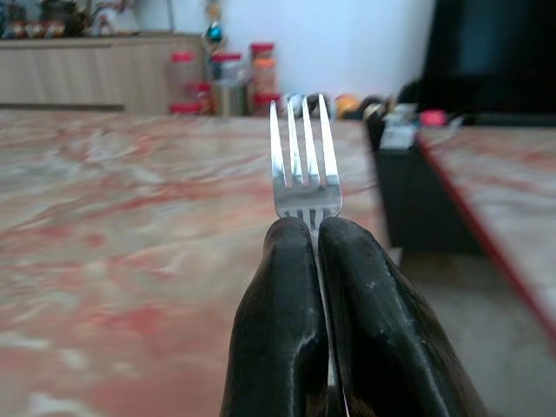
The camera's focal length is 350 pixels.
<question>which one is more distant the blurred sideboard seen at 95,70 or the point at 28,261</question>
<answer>the blurred sideboard seen at 95,70</answer>
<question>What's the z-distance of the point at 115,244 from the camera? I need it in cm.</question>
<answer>32.0 centimeters</answer>
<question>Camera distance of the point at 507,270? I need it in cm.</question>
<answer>27.5 centimeters</answer>
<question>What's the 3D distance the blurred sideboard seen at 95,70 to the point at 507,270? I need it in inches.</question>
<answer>40.8 inches</answer>
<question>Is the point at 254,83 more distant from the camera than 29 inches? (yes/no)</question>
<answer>yes</answer>
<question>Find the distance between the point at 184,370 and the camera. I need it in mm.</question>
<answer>199 millimeters</answer>
